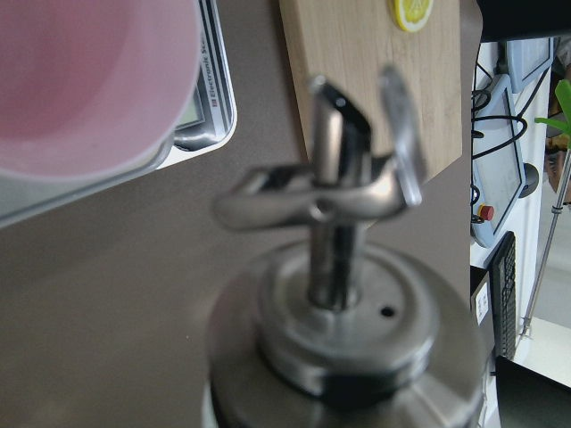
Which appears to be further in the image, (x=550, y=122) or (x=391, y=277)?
(x=550, y=122)

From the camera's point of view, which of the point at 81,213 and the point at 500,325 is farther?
the point at 500,325

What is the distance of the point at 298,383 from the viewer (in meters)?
0.128

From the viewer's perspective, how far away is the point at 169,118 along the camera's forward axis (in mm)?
119

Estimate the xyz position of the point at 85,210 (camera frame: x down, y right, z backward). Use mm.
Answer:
(-1, -109, -224)

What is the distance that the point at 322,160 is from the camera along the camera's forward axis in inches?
4.65

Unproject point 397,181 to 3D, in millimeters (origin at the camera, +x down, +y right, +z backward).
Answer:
(-9, 32, -118)

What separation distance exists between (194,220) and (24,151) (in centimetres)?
15.5

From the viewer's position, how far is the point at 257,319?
14.3 centimetres

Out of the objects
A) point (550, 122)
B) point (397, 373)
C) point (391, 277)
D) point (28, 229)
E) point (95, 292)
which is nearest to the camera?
point (397, 373)

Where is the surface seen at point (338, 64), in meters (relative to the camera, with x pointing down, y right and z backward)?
(-0.114, 0.040, -0.316)

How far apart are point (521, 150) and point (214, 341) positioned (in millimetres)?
1028

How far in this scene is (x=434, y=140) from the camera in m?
0.441

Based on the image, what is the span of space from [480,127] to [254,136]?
58.1cm

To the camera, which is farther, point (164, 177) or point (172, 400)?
point (172, 400)

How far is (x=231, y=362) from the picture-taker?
0.141 metres

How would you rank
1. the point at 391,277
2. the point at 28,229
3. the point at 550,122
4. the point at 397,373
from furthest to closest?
the point at 550,122, the point at 28,229, the point at 391,277, the point at 397,373

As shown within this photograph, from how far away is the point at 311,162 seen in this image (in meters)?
0.123

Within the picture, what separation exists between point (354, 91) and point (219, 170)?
13.6cm

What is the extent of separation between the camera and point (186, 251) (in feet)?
0.896

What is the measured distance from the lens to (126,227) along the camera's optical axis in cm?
24.2

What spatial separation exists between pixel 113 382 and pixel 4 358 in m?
0.067

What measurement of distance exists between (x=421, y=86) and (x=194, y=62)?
1.102 ft
